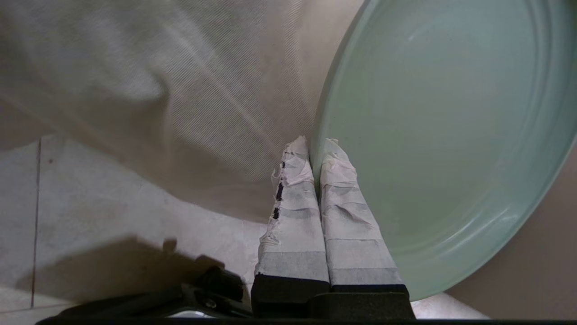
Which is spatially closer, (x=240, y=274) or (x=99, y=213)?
(x=99, y=213)

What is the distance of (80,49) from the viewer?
121mm

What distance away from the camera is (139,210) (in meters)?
0.568

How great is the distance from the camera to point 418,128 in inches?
6.36

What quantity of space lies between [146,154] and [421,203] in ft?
0.568

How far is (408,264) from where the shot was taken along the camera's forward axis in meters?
0.181

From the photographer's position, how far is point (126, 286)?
0.571m

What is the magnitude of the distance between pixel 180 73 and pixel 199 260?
56.2cm

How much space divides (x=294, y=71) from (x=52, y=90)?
4.55 inches

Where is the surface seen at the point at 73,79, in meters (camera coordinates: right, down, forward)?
(-0.098, -0.040, 0.131)

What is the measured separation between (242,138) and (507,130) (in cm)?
16.6

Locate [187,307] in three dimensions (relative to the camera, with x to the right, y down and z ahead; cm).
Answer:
(-13.5, 18.4, 38.4)

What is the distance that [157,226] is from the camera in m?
0.584

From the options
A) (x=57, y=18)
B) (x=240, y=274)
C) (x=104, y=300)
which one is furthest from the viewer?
(x=240, y=274)

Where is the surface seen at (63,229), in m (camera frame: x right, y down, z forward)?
(-0.404, 0.111, 0.518)

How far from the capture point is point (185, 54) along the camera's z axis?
0.136m

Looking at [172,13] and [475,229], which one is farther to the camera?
[475,229]

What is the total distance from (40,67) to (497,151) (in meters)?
0.252

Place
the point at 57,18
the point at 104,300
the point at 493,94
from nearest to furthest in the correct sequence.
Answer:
the point at 57,18 → the point at 493,94 → the point at 104,300

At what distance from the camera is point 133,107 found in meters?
0.148

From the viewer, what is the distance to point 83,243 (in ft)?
1.747

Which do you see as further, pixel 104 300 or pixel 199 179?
pixel 104 300

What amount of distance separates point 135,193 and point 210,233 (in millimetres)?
172
